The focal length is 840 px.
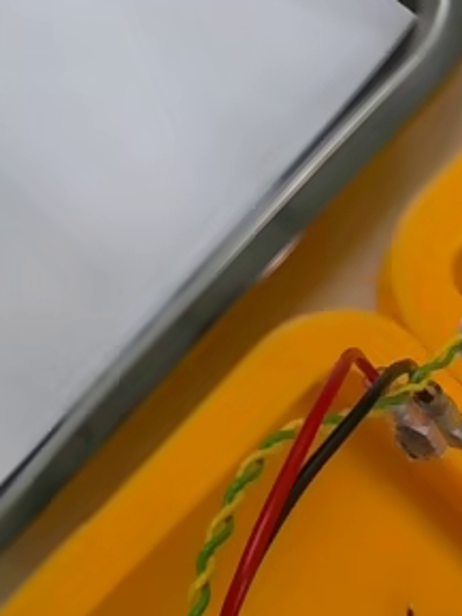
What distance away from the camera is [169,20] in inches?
10.92

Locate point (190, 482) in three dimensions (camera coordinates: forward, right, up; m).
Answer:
(0.206, -0.010, -0.044)

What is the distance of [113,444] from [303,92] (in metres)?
0.126

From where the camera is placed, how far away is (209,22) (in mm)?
277

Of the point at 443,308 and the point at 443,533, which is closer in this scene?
the point at 443,308

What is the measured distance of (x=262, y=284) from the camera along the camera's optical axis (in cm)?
27.6

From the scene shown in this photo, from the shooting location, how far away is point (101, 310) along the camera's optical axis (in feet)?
0.889

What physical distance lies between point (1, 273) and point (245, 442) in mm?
112

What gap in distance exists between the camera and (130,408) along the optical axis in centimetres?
24.5

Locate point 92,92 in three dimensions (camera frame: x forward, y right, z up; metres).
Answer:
(0.277, -0.044, 0.068)

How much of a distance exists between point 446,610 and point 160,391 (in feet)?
0.386

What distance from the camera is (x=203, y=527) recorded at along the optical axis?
10.62 inches

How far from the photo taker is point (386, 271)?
212 mm

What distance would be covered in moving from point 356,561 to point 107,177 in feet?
0.485

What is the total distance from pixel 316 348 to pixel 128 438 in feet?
0.290

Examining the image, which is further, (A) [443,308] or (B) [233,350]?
(B) [233,350]

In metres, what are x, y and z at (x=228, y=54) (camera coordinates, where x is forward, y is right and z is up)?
(0.275, -0.001, 0.079)

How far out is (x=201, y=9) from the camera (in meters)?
0.277

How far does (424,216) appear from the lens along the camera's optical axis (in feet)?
0.687

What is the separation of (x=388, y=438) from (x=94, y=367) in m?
0.097
